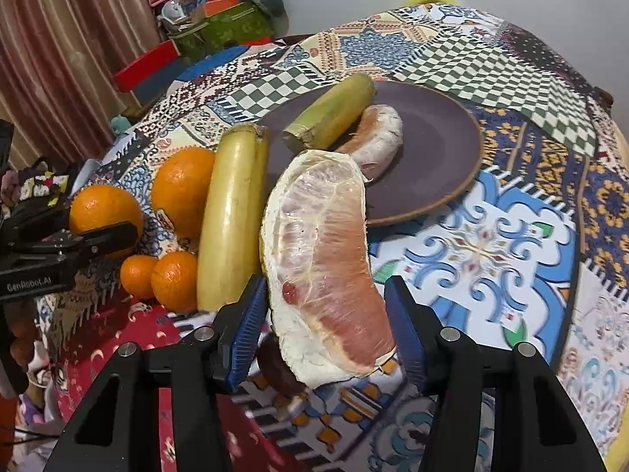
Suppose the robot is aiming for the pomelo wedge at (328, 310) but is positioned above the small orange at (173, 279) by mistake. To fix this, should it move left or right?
right

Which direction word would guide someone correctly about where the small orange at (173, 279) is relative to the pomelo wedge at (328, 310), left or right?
left

